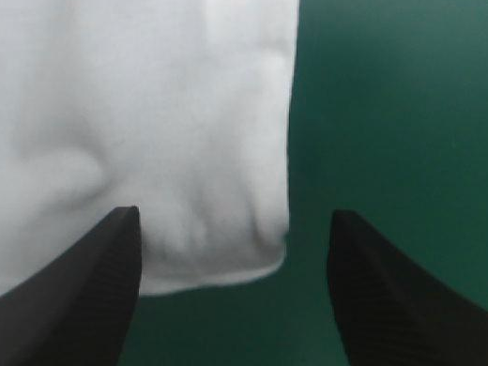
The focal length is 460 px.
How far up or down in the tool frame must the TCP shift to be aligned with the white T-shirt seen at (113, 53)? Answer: You'd move 48 mm up.
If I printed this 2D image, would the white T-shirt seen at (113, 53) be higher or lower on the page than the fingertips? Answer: The white T-shirt seen at (113, 53) is higher in the 2D image.
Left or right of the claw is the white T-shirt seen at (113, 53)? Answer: From what I can see, left.
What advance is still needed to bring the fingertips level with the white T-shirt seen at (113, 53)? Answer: About 11 mm along the axis.
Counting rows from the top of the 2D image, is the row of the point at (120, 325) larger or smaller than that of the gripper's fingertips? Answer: The row number is larger for the point at (120, 325).
